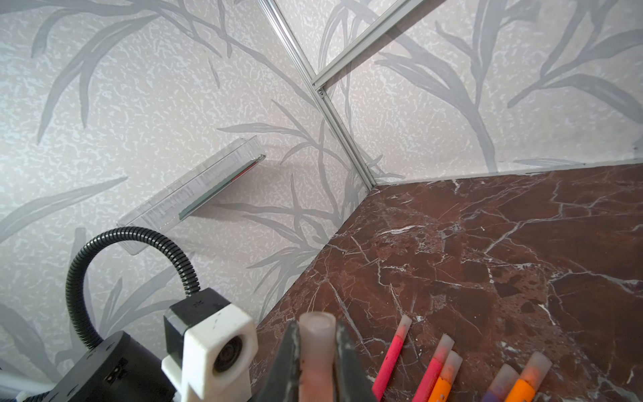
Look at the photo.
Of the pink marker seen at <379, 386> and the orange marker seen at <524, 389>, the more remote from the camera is the pink marker.
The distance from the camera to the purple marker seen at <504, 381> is 9.8 inches.
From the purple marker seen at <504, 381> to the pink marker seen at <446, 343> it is 2.6 inches.
